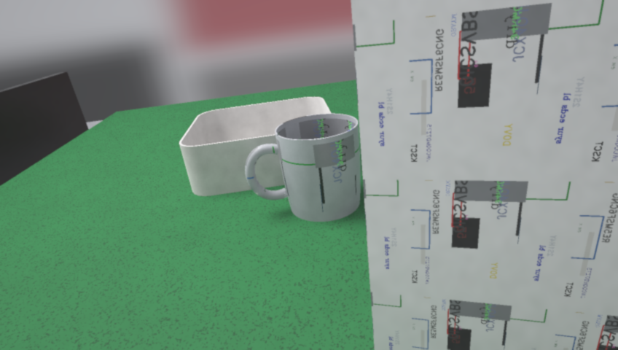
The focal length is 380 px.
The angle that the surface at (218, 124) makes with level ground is 90 deg.
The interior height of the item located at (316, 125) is 0.086 meters.
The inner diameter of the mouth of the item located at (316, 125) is 0.080 meters.
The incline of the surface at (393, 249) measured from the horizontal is 90 deg.
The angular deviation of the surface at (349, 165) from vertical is 1 deg.
